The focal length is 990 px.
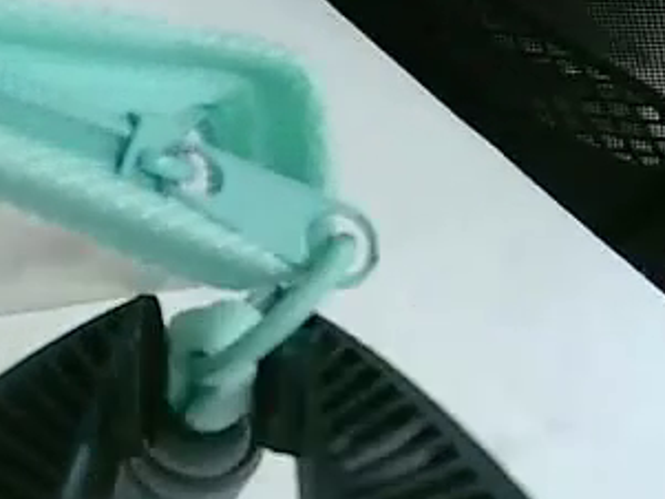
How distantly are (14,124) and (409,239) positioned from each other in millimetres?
327

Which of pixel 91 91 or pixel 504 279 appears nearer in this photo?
pixel 91 91

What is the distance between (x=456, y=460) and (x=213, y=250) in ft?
0.109

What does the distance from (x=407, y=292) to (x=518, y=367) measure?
53 mm

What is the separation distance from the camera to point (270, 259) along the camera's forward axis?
114mm

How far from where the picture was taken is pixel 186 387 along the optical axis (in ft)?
0.426

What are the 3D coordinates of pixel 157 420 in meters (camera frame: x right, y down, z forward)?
(-0.023, 0.022, 0.131)

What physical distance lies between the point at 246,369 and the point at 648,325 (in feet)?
1.237

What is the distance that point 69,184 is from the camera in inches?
3.82

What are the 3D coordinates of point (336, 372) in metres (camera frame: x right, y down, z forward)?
(0.000, 0.014, 0.118)

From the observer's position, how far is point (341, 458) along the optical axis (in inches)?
4.02

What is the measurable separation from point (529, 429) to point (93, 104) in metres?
0.317

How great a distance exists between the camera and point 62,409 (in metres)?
0.109

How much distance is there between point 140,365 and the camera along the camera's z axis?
0.125 m

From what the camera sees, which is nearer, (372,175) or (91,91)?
(91,91)

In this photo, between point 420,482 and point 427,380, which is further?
point 427,380

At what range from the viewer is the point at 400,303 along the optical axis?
1.287 feet

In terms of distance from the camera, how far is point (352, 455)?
0.102 metres

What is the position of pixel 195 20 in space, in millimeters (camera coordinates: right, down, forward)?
(-59, -99, 420)

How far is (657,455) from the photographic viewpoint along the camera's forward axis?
423 mm

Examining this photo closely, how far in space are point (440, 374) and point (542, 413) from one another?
0.047 meters
